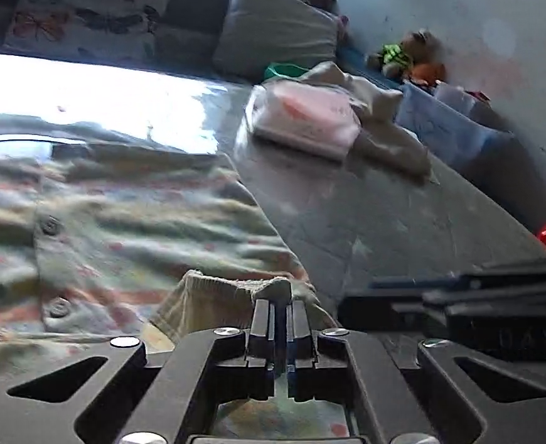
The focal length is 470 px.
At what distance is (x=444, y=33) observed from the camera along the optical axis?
6.472 ft

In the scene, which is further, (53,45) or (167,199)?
(53,45)

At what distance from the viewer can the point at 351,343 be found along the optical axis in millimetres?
108

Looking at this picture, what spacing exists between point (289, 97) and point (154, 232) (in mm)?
279

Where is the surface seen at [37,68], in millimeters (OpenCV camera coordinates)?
(-293, -186, 503)

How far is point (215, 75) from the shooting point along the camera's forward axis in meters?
1.888

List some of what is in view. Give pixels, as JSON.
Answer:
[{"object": "sleeve cuff", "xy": [236, 297]}]

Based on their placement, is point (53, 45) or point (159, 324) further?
point (53, 45)

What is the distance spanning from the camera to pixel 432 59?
2039 millimetres

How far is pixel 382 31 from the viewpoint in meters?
2.290

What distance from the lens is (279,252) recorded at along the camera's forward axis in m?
0.338

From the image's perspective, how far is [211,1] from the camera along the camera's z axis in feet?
6.339

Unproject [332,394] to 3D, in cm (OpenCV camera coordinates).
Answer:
(1.4, 4.0, 10.3)

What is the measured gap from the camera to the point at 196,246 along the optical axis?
0.329 meters

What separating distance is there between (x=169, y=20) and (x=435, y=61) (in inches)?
49.07

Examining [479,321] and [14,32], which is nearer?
[479,321]

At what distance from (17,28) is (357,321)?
1.791 meters

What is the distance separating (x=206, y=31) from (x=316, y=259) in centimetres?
187.9
